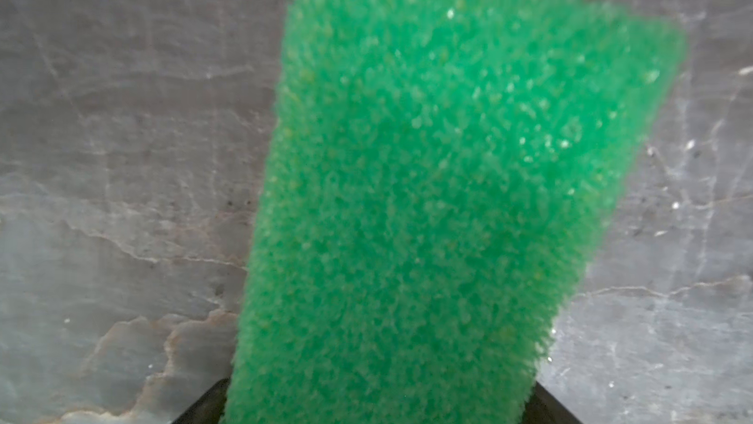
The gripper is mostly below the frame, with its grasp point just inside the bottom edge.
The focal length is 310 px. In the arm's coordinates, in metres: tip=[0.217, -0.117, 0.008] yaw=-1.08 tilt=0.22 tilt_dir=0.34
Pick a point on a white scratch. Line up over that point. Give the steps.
White scratch: pixel (748, 69)
Where the gripper would land: (372, 393)
Gap right in the image ~ 0.090 m
Gap up in the image ~ 0.087 m
Image right, in the arm's axes = (cos(yaw), sin(yaw)) = (cos(-1.08), sin(-1.08)) = (0.471, -0.882)
Image up, in the arm's axes = (-sin(yaw), cos(yaw)) = (0.882, 0.471)
Move = gap right * image right + gap up * image up = 0.090 * (0.471, -0.882) + 0.087 * (0.882, 0.471) = (0.119, -0.038) m
Goal = tip + move = (0.217, -0.117) + (0.119, -0.038) = (0.336, -0.155) m
Length of the move = sqrt(0.119**2 + (-0.038)**2) = 0.125 m
Lined up already (within 0.02 m)? 0.125 >= 0.02, so no
